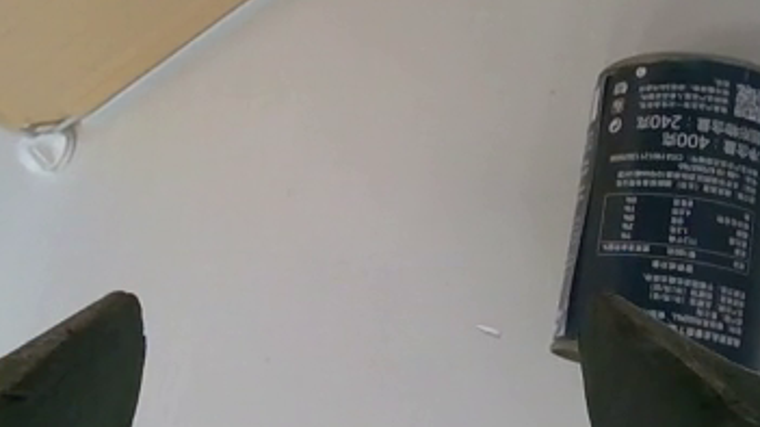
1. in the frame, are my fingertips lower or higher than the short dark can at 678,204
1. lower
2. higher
1
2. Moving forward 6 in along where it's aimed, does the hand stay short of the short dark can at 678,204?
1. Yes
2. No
2
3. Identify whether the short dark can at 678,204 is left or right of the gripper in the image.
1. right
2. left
1
